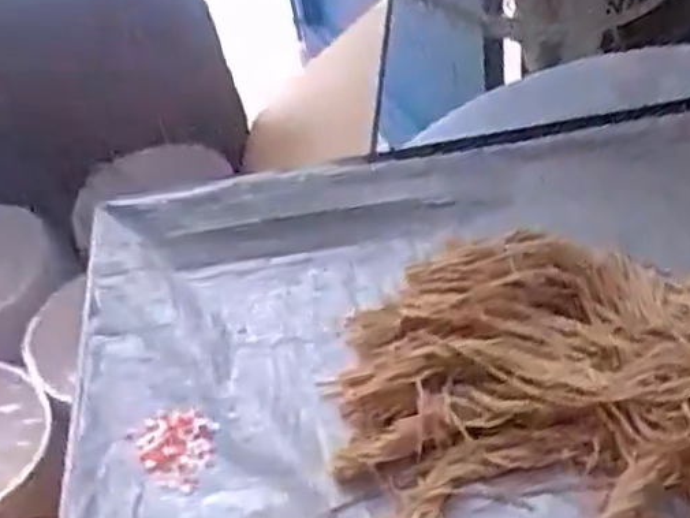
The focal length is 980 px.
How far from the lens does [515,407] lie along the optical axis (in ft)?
1.692

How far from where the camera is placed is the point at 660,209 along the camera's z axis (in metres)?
0.635

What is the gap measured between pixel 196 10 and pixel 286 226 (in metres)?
0.351

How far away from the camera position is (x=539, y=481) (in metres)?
0.502

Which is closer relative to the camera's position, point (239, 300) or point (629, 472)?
point (629, 472)

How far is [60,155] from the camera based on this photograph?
1038mm

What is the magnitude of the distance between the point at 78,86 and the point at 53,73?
2.5cm

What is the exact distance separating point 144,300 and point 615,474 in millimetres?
311

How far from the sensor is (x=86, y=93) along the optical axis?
985 millimetres

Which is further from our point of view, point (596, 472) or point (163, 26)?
point (163, 26)

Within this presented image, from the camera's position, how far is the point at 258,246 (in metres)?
0.647

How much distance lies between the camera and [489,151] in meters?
0.671

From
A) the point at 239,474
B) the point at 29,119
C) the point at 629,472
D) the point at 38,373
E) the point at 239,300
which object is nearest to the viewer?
the point at 629,472

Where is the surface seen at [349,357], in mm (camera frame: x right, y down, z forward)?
(3, 58, 574)

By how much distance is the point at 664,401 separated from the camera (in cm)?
48.7

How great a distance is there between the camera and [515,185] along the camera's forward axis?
0.649m

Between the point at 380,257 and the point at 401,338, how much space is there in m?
0.088

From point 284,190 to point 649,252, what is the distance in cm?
24.4

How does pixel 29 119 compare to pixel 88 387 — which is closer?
pixel 88 387

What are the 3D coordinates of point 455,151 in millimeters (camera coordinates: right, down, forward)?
(77, -75, 676)

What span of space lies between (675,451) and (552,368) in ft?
0.255

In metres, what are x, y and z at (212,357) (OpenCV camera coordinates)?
(-0.079, 0.060, 0.600)

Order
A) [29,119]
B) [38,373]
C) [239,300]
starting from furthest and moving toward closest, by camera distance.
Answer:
[29,119], [38,373], [239,300]
